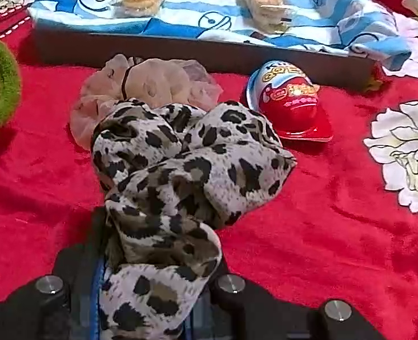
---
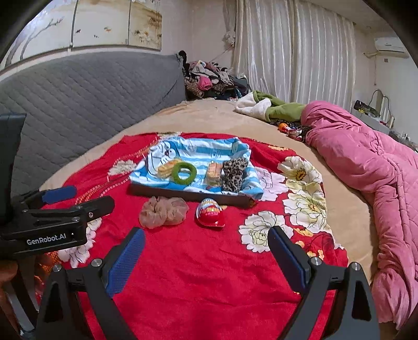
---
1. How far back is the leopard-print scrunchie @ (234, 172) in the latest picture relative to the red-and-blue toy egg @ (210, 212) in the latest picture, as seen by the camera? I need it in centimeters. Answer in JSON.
{"value_cm": 7.6}
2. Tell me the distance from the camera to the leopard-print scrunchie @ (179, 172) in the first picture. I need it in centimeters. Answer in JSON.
{"value_cm": 8.7}
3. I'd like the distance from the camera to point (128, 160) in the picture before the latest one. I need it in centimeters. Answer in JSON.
{"value_cm": 9.8}
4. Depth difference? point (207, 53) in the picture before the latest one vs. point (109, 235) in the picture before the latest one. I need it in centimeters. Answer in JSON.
{"value_cm": 17.4}
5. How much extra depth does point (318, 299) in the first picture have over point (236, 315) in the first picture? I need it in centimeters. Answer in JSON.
{"value_cm": 9.5}
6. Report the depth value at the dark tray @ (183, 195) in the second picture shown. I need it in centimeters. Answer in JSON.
{"value_cm": 37.4}
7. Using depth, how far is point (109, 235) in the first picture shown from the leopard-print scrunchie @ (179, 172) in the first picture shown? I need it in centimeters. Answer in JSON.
{"value_cm": 2.8}
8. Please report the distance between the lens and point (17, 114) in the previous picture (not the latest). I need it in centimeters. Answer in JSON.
{"value_cm": 23.9}
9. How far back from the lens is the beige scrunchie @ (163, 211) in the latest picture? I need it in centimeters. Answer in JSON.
{"value_cm": 29.9}
